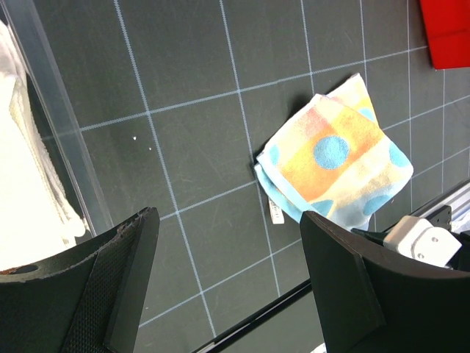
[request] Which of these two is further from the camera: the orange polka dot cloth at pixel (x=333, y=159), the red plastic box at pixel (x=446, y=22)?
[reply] The red plastic box.
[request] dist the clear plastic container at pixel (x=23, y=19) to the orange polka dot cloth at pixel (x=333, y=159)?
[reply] Roughly 32.2 cm.
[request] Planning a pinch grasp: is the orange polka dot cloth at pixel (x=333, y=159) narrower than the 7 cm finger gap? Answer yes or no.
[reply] No.
